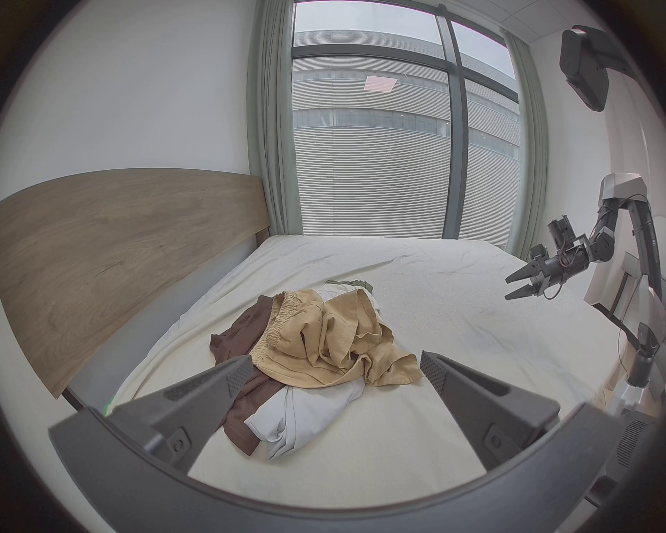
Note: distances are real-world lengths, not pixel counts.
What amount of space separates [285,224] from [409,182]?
109.3cm

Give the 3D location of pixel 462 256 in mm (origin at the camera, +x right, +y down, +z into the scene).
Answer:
(828, -64, 992)

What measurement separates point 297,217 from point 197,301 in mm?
990

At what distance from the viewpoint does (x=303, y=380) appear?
0.293 meters

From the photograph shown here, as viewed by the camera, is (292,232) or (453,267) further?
(292,232)

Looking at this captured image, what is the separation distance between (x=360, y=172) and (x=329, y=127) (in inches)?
17.63

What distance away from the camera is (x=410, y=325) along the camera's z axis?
0.486 meters

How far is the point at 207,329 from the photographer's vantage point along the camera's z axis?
0.437 meters

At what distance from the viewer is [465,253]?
3.440 feet

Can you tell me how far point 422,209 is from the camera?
1463mm

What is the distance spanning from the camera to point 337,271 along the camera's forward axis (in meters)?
0.804

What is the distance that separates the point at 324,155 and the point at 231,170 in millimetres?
727

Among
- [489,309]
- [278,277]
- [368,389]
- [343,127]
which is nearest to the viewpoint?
[368,389]

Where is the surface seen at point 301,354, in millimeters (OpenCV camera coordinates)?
(-59, 169, 324)

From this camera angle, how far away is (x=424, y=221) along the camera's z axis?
1505 mm

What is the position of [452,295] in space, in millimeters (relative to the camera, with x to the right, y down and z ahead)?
(462, 109, 608)

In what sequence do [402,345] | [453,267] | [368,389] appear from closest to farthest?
1. [368,389]
2. [402,345]
3. [453,267]

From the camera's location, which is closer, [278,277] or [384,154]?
[278,277]

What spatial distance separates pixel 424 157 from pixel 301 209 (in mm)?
1151

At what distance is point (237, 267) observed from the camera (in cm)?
82.4

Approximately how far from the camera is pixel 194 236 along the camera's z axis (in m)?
0.592

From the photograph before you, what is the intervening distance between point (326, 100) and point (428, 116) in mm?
874

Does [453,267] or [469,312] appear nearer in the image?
[469,312]
